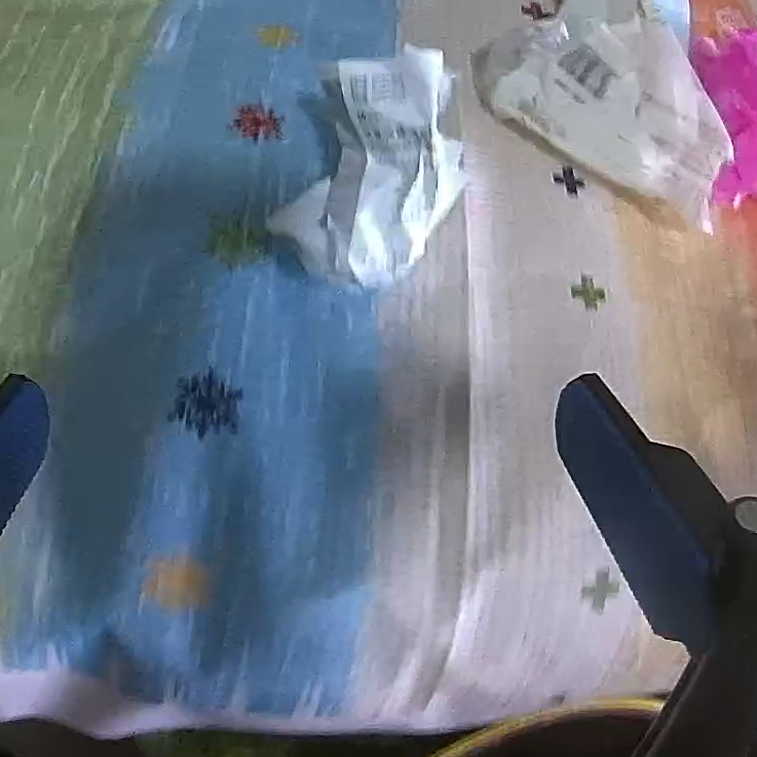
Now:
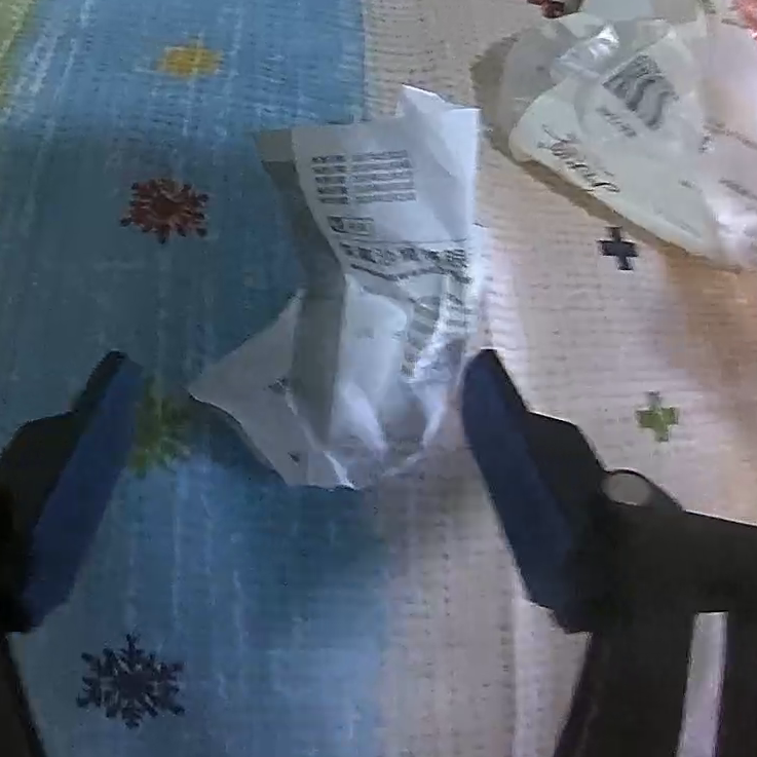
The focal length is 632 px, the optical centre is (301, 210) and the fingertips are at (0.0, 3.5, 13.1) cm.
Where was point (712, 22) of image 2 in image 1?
[644, 22]
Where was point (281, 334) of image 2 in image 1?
[325, 188]
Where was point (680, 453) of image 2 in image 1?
[605, 320]
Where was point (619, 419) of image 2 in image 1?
[557, 287]
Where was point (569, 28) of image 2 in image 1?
[542, 27]
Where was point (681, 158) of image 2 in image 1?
[619, 119]
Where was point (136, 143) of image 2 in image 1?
[238, 83]
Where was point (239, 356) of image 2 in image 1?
[299, 204]
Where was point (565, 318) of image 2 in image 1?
[522, 216]
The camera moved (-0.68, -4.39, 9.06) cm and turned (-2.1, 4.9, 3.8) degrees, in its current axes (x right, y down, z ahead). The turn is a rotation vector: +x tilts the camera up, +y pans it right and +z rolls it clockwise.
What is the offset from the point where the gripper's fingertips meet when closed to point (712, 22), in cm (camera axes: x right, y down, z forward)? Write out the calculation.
Match in image 1: (644, 22)
Lens distortion: too large to triangulate
Depth: about 17.4 cm
Right of the camera: about 13.9 cm
Down from the camera: about -6.4 cm
Offset = (right, down, depth) - fingertips = (13.9, -6.4, 17.4) - (0.0, 3.5, 13.1) = (13.9, -9.9, 4.3) cm
Between the fingers? no
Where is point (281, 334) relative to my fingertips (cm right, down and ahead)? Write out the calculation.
Match in image 1: (325, 188)
Lens distortion: small
Corrected for the turn = (325, 188) rotated by (2.1, -4.9, -3.8) degrees = (269, 165)
Shift in y = 165 - 334 = -169 px
Pixels from centre = 165 - 210 = -45 px
Depth = (focal length * move down - pixels from centre * move ahead) / shift = (632 * (-4.39) - (-45) * 9.06) / (-169) = (-2774.48 - (-407.7)) / (-169) = -2366.78 / (-169) = 14.0 cm
Right of the camera = (x - centre x) * depth / focal length = (281 - 301) * 14.0 / 632 = -0.4 cm
Down from the camera = (y - centre y) * depth / focal length = (334 - 210) * 14.0 / 632 = 2.7 cm
Offset = (right, down, depth) - fingertips = (-0.4, 2.7, 14.0) - (0.0, 3.5, 13.1) = (-0.4, -0.8, 0.9) cm
Between the fingers? maybe
